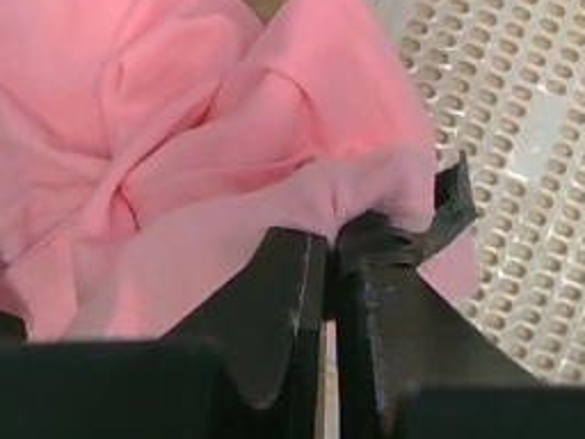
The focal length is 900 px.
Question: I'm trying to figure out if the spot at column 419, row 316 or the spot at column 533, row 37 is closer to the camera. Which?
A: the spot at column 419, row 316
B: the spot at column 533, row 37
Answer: A

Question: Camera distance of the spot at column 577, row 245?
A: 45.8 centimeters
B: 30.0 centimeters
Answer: A

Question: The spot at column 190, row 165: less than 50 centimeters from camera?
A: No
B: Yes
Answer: B

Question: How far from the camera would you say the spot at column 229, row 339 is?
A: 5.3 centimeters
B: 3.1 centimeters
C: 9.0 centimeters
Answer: C

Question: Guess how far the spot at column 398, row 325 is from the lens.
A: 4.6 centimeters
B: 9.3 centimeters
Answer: B

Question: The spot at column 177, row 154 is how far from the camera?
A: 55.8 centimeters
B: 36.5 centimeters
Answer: B

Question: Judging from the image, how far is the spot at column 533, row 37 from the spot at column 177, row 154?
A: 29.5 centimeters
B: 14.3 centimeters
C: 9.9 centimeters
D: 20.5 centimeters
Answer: D

